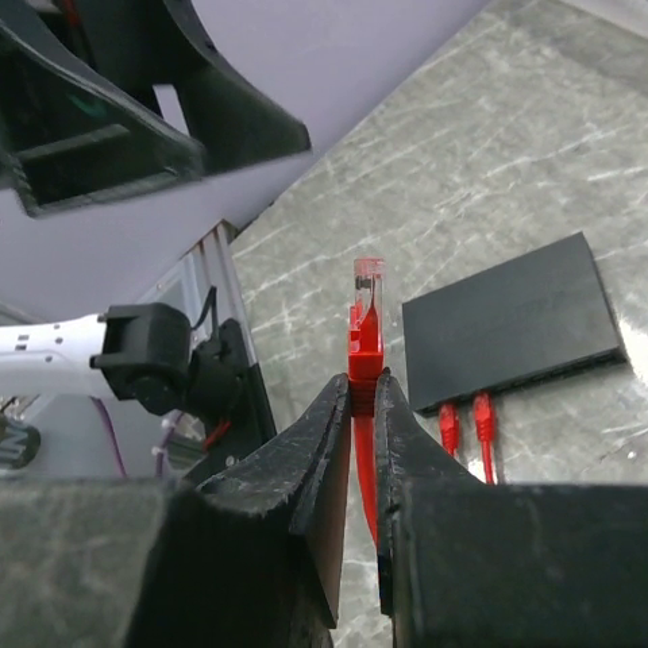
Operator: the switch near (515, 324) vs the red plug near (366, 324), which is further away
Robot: switch
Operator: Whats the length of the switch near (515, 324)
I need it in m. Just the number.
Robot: 0.160
